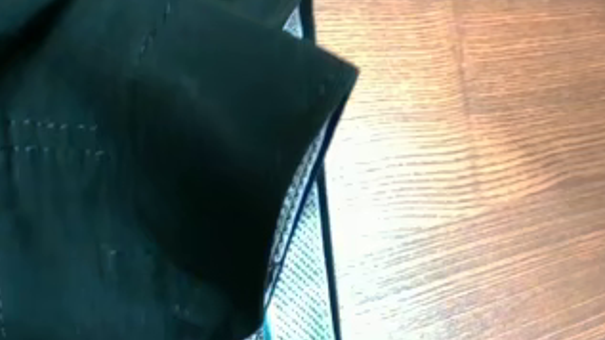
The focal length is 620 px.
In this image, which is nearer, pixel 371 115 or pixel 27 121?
pixel 27 121

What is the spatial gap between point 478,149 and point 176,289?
17.4cm

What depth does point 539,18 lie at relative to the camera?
35.7 cm

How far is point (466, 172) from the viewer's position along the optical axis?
1.014 feet

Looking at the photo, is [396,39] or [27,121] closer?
[27,121]

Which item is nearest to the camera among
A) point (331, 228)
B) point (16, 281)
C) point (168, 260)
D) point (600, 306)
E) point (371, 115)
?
point (16, 281)

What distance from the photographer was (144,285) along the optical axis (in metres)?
0.20

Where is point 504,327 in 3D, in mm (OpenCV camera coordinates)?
(96, 76, 313)

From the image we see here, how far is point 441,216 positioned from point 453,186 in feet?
0.05

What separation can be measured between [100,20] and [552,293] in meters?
0.27

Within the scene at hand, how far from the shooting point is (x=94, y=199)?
19.2 centimetres

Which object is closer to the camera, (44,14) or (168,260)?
(44,14)

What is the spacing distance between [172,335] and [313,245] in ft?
0.23

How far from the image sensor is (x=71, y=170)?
189 mm

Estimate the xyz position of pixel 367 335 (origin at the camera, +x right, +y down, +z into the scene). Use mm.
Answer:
(26, 69, 261)

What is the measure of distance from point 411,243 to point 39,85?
0.17 metres

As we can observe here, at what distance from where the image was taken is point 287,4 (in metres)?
0.24

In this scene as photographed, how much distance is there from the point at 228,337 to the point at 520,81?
0.21 metres

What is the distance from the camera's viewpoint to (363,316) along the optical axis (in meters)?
0.26

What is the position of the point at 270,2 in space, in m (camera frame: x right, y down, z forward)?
(-0.013, -0.063, 0.241)

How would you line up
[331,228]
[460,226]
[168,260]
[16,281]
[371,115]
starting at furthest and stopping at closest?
1. [460,226]
2. [371,115]
3. [331,228]
4. [168,260]
5. [16,281]

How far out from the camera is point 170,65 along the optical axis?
0.612ft

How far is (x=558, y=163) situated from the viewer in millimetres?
354
